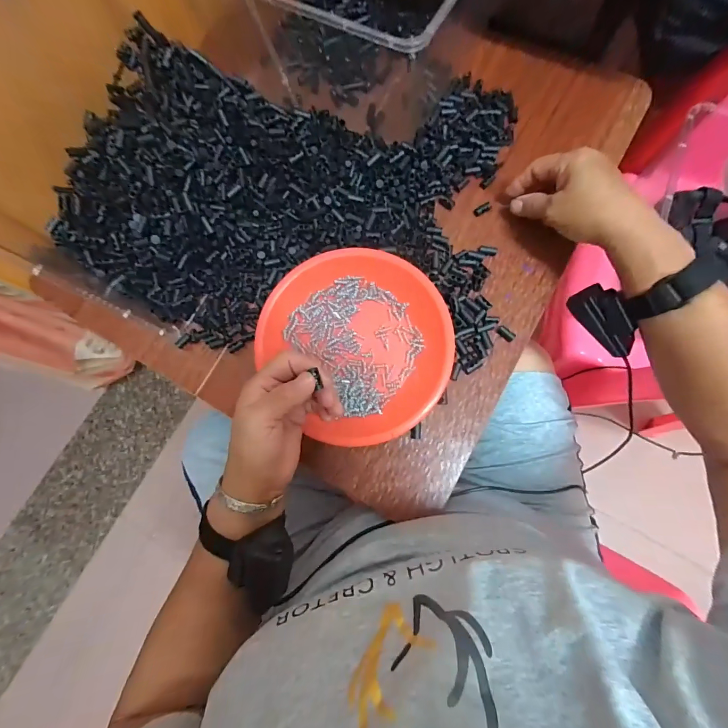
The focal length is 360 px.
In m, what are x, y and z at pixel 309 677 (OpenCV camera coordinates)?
(-0.030, 0.175, 0.200)

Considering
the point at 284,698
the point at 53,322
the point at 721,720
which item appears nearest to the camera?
the point at 721,720

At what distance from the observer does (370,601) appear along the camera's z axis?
0.23 meters

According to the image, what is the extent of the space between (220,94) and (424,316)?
0.33 metres

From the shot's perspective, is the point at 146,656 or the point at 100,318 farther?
the point at 100,318

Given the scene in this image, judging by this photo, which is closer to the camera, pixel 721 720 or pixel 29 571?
pixel 721 720

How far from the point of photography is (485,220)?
408 millimetres

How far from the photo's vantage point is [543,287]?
386 mm

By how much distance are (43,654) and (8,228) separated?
1.04 m

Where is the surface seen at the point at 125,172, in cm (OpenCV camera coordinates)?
(-24.4, -19.7, 36.7)

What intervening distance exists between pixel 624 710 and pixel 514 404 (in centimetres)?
32.0

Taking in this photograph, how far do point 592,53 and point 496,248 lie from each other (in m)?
0.32

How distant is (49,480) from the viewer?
949mm

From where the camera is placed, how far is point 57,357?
2.486 ft

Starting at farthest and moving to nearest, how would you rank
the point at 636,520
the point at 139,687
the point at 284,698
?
the point at 636,520 → the point at 139,687 → the point at 284,698

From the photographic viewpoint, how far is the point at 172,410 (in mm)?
977

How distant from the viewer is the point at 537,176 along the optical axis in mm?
352

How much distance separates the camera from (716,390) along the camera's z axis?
0.892 feet

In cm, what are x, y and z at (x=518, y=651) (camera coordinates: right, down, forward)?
(7.9, 14.8, 18.4)

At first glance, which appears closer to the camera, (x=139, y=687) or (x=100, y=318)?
(x=139, y=687)

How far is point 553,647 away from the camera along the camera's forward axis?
176 mm

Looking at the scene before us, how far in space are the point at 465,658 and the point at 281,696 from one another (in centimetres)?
10.2

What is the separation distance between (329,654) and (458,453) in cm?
20.9
